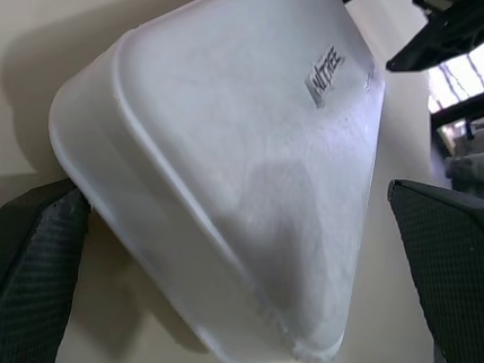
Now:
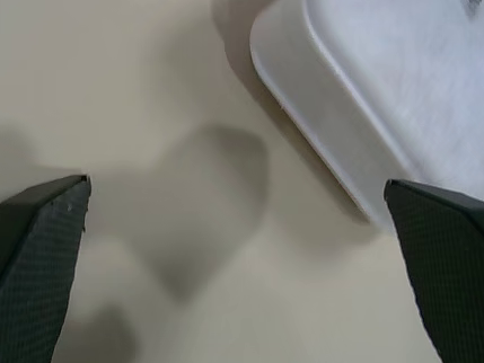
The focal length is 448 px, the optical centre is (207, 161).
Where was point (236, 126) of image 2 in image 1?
hidden
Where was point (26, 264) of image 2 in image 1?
on the gripper
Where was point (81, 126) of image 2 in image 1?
out of view
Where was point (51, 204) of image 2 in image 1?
on the gripper
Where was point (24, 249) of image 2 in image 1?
on the gripper
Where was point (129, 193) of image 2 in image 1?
out of view
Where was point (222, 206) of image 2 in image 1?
out of view
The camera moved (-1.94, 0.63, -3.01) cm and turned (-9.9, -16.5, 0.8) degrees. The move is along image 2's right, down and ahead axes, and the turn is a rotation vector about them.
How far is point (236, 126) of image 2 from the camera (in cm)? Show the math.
In image 1: hidden, so can't triangulate
Depth ~ 12.1 cm
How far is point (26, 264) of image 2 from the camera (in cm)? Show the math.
In image 1: it moves with the camera, so can't triangulate
Depth ~ 6.7 cm
